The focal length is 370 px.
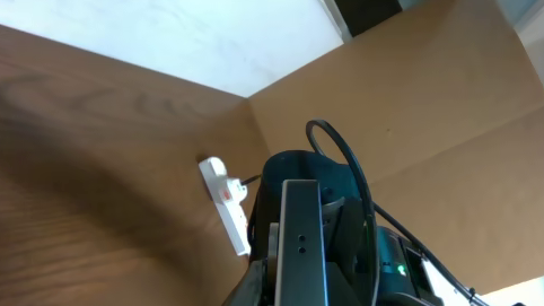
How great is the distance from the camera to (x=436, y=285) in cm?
29.1

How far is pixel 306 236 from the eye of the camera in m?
0.08

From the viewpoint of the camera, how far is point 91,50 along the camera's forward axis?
62.9 cm

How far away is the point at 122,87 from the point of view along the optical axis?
0.66 m

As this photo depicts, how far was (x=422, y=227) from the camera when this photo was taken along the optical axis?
973mm

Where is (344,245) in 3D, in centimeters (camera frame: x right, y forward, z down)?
(4.6, 22.6, 5.8)

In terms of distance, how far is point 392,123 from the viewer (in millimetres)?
1009

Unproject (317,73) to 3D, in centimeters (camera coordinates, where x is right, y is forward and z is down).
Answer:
(14.0, 110.1, -23.9)

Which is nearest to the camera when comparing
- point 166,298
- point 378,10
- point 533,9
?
point 166,298

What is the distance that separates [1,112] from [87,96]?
0.464ft

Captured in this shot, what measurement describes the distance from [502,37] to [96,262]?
101.1cm

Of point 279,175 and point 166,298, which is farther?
point 166,298

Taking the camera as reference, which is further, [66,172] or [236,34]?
[236,34]

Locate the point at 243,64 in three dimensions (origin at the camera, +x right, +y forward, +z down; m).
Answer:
(-0.070, 0.941, -0.223)

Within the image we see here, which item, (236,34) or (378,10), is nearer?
(236,34)

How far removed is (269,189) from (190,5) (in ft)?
1.61

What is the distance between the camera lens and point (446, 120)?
3.118 ft

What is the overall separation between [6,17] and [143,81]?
25.6cm

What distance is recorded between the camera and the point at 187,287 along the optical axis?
1.904 feet

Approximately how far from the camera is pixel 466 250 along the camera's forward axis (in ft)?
3.04

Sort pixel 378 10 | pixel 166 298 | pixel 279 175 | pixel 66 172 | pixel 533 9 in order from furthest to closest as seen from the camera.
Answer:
1. pixel 533 9
2. pixel 378 10
3. pixel 166 298
4. pixel 66 172
5. pixel 279 175

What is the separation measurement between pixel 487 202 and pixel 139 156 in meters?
0.84

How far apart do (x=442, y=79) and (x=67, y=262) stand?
0.92 metres
